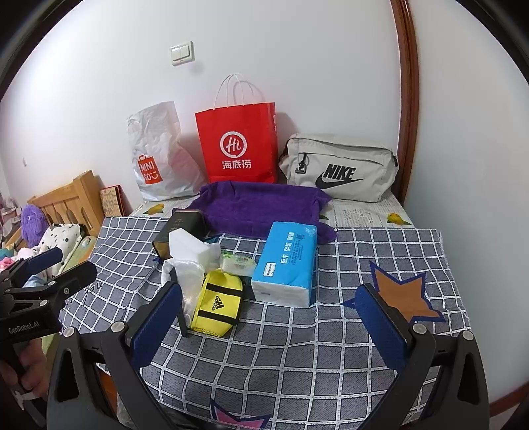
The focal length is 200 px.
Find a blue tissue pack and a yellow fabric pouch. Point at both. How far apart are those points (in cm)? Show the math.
Blue tissue pack: at (281, 279), depth ≈ 28.8 cm
Yellow fabric pouch: at (215, 314), depth ≈ 27.8 cm
Offset across the image ≈ 11.3 cm
Depth offset = 28.8 - 27.8 = 1.0 cm
Total distance = √(offset across the image² + depth offset²) = √(11.3² + 1.0²) = 11.3 cm
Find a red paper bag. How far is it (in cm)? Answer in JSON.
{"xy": [237, 136], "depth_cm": 55.6}
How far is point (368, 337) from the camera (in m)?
0.238
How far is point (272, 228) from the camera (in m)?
0.395
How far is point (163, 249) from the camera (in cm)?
38.3
